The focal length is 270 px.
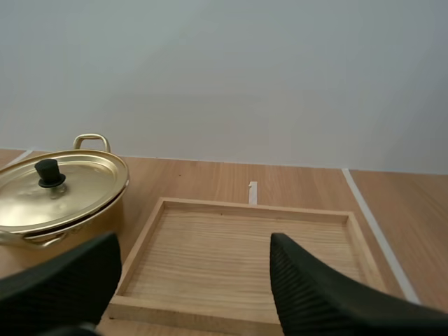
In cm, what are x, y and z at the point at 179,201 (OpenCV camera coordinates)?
(-6.3, 4.1, 37.0)

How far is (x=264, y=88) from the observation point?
427mm

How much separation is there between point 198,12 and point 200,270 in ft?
1.126

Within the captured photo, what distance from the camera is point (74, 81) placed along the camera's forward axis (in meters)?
0.455

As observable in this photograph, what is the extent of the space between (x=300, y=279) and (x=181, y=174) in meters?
0.403

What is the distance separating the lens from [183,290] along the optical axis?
0.889ft

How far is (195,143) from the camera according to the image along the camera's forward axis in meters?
0.494

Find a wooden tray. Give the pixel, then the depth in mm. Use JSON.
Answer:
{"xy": [252, 204], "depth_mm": 364}

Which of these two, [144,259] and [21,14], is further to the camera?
[21,14]

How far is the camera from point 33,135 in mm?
524

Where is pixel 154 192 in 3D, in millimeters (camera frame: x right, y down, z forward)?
(-112, 34, 426)

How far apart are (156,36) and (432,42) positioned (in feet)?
1.281

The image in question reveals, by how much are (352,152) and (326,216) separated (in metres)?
0.176

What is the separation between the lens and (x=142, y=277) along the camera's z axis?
0.283 metres

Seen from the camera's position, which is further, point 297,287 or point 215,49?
point 215,49

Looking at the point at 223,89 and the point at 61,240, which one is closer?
the point at 61,240

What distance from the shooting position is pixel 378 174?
1.563 ft

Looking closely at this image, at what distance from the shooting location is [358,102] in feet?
1.393
